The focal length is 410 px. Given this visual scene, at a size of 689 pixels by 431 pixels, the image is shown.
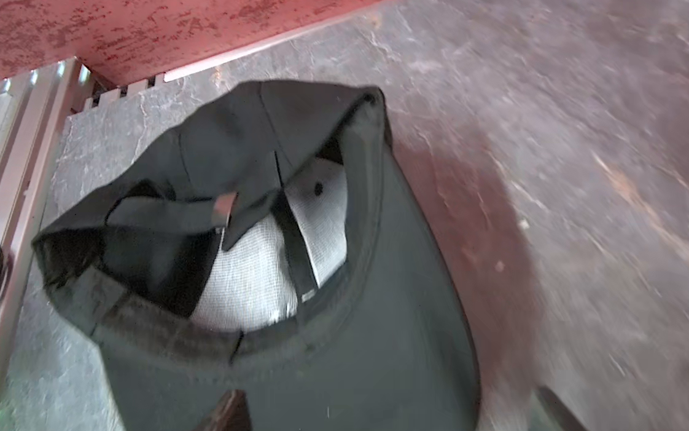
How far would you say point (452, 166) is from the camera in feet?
0.894

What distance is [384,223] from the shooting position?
18.2 cm

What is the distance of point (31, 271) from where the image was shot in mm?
339

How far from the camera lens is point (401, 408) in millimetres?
202

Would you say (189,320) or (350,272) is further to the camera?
(189,320)

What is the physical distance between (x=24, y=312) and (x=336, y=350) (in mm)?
248

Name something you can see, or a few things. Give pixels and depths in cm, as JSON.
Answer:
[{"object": "black cap", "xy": [314, 394], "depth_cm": 21.4}]

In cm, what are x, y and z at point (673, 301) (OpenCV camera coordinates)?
(17.1, 4.1, 20.1)

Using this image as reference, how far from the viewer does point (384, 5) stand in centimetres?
36.9

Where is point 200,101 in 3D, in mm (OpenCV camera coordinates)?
(-124, -95, 373)

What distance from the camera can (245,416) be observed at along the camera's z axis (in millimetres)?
90

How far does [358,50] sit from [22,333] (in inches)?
12.25

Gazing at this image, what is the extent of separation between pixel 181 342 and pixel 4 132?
34.0cm

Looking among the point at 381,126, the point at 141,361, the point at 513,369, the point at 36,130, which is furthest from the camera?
the point at 36,130

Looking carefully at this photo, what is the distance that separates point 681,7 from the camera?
0.913 ft

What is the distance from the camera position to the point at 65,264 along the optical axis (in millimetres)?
256

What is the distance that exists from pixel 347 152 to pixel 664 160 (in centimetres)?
19.9

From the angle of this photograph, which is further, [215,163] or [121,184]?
[121,184]
